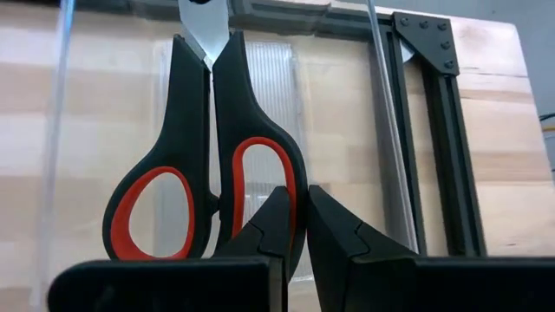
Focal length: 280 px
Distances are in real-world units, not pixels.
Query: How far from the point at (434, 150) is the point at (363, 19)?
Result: They're about 0.138 m apart.
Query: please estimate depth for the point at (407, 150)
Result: 0.241 m from the camera.
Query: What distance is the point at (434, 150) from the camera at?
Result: Roughly 0.257 m.
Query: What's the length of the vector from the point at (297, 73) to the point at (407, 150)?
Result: Around 0.117 m, point to point.
